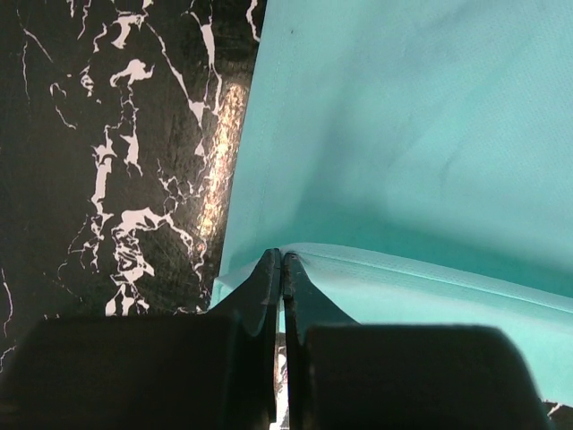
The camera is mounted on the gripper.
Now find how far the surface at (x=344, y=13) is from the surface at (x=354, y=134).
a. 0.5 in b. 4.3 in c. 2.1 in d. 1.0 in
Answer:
c
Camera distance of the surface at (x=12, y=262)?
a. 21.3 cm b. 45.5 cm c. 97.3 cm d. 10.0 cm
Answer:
a
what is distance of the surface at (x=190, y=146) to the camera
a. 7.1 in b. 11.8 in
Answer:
a
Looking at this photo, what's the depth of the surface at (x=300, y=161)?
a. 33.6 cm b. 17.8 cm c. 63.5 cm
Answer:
b
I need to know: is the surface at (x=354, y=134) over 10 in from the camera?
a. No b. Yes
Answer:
a
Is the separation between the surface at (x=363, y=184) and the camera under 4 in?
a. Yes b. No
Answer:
b
